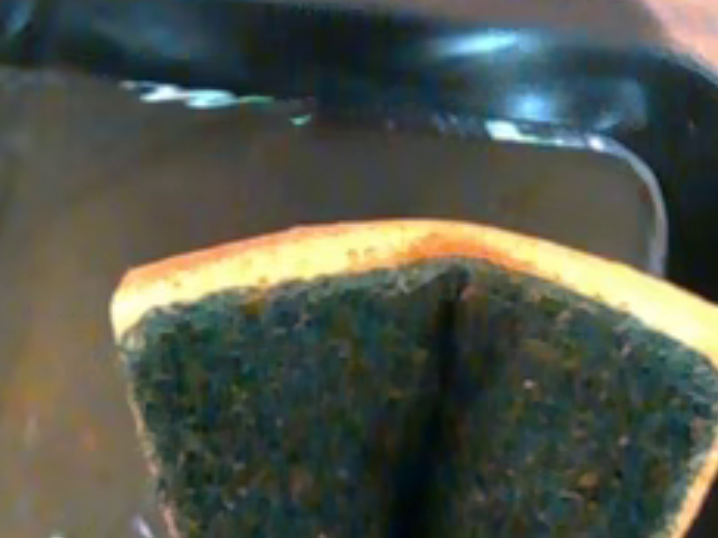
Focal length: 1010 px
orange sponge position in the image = (x=436, y=477)
